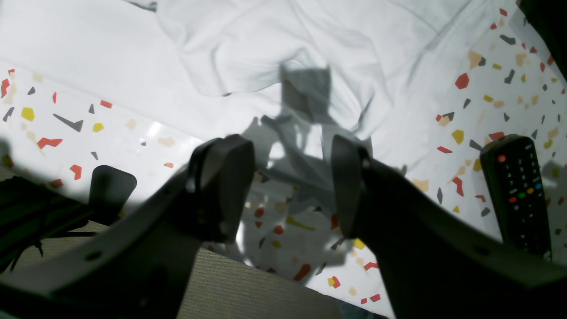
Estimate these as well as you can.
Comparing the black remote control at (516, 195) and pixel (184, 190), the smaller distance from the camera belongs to pixel (184, 190).
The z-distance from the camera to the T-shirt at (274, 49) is 211 millimeters.
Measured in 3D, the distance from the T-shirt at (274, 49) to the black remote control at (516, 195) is 266 millimeters.
